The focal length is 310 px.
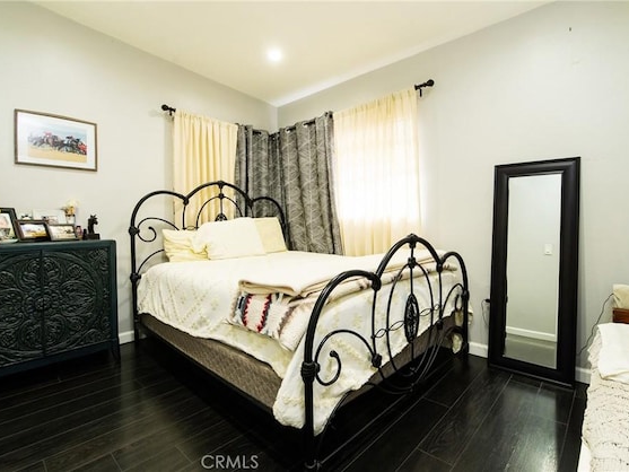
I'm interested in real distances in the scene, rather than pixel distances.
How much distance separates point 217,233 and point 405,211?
1.73 metres

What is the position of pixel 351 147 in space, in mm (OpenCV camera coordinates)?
(378, -896, 3154)

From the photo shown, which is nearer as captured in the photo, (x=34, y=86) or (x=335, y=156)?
(x=34, y=86)

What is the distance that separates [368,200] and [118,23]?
2.53m

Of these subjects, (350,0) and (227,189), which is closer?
(350,0)

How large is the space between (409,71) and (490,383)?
263 centimetres

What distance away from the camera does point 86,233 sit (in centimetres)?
249

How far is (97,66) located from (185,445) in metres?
2.91

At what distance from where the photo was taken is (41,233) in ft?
7.24

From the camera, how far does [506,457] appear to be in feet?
4.60

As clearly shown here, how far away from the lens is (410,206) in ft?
9.10

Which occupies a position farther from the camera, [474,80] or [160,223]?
[160,223]

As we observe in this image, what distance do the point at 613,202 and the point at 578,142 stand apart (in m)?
0.44

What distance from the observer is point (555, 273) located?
2.13m

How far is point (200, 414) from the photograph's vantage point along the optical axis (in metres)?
1.75

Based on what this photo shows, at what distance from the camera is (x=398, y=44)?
8.84ft

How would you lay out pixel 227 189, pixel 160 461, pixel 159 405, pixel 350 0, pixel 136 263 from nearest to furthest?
pixel 160 461 < pixel 159 405 < pixel 350 0 < pixel 136 263 < pixel 227 189

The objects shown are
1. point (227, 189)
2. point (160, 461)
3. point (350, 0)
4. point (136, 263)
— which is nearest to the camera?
point (160, 461)

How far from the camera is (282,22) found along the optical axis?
242 cm

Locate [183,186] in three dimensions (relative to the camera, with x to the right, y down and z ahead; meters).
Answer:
(-1.28, -0.48, 3.08)

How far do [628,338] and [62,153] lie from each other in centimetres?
370

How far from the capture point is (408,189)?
2.77 meters

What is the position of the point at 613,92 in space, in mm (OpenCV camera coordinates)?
(1888, -909, 1942)
